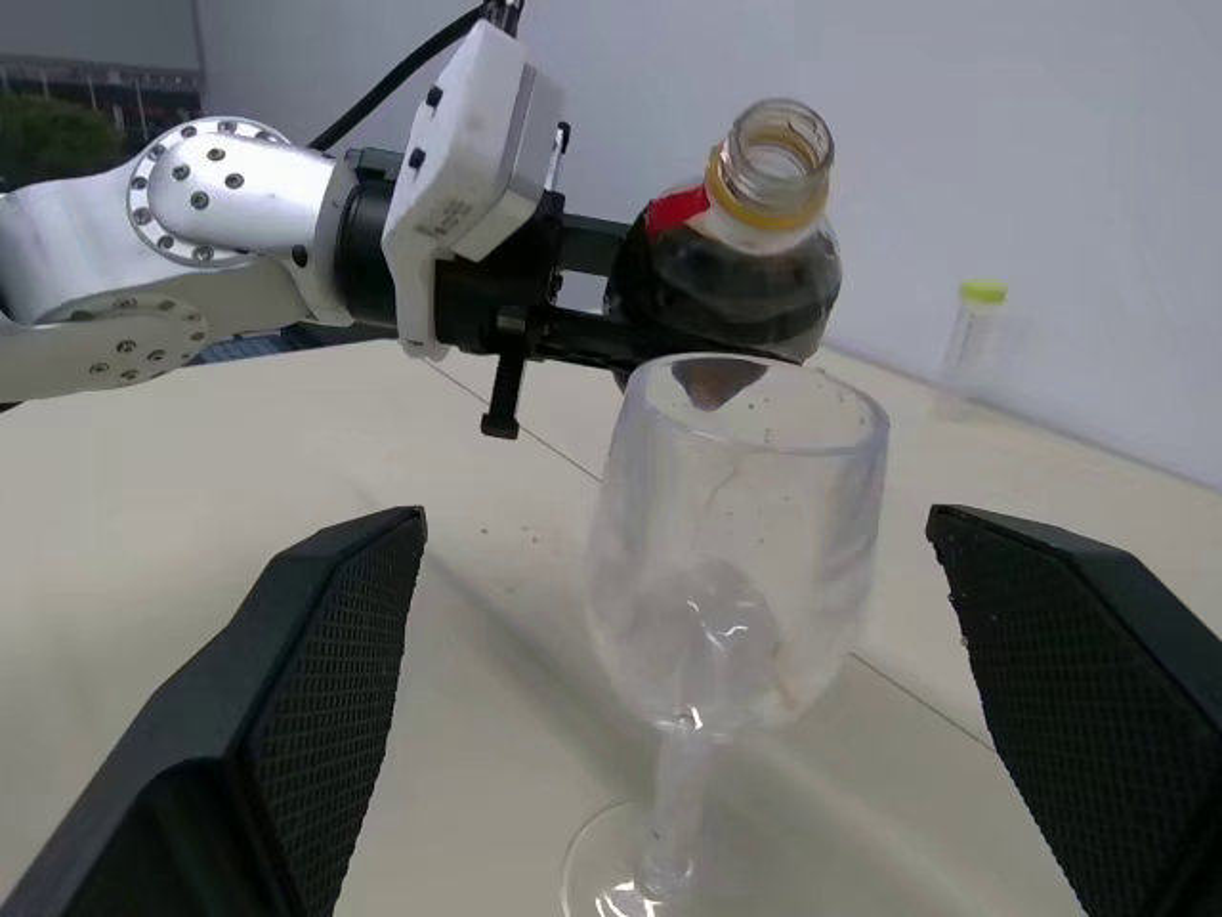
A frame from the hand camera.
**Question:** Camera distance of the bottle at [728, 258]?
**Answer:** About 0.203 meters.

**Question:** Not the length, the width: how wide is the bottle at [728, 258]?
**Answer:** Looks like 0.052 meters.

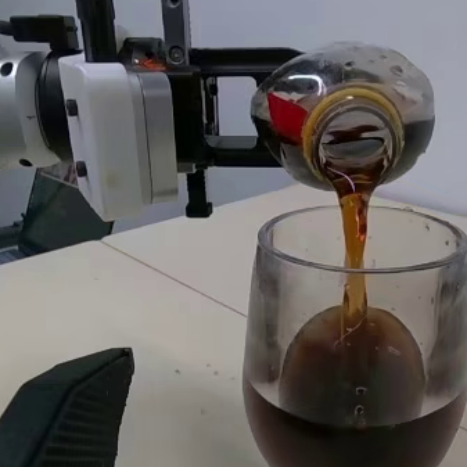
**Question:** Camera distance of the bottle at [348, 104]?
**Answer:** About 0.156 meters.

